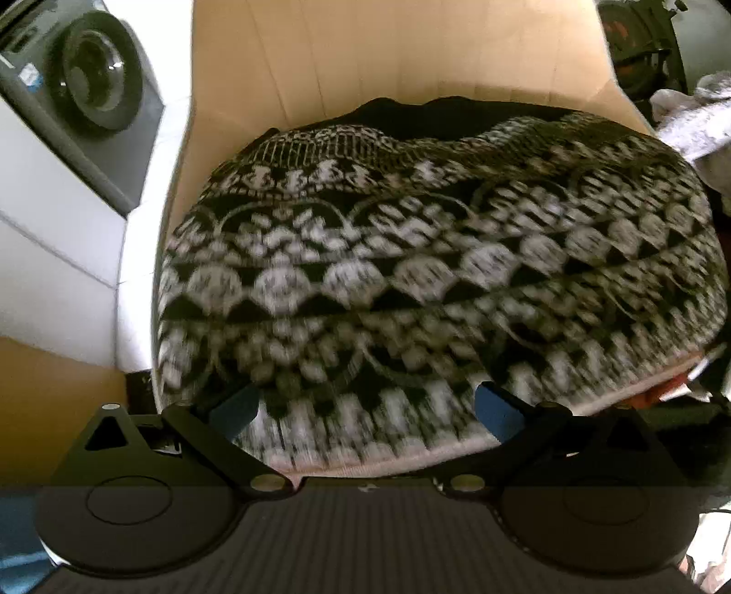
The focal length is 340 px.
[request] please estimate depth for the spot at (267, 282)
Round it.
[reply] Looks like 18 cm.
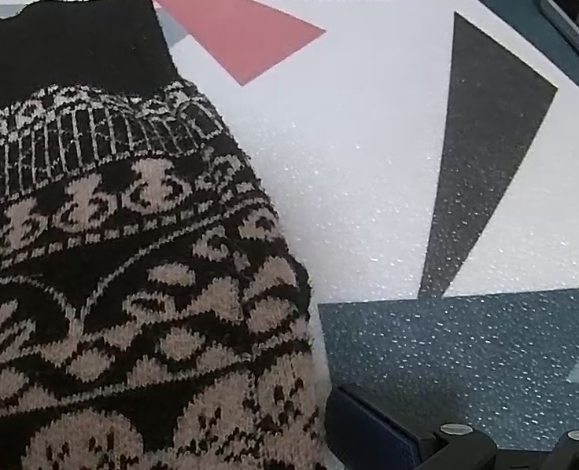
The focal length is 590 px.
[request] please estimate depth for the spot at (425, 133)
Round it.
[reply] Looks like 22 cm.
